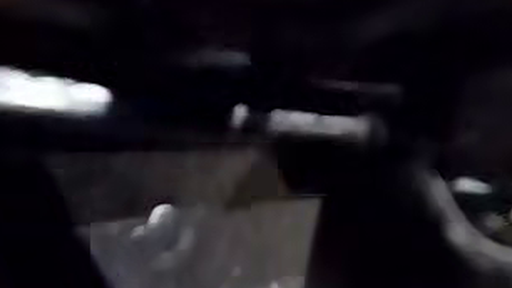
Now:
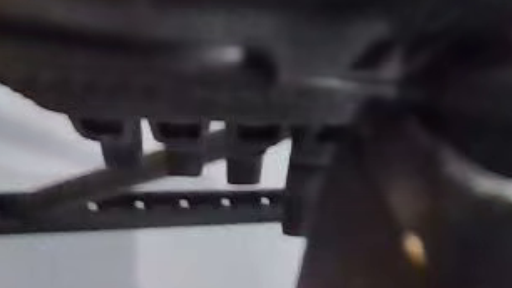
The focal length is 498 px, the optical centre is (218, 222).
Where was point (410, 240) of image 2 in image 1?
moved
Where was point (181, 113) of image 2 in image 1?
on the gripper
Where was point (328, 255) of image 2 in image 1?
on the gripper
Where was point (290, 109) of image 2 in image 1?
on the gripper
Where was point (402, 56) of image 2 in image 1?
on the gripper
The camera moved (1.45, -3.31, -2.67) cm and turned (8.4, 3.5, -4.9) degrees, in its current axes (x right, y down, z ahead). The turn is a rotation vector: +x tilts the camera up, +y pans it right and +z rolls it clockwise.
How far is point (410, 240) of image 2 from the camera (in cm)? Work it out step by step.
In image 1: it moved, so can't triangulate
Depth ≈ 5.4 cm
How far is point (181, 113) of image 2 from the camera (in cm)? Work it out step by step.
In image 1: it moves with the camera, so can't triangulate
Depth ≈ 6.6 cm
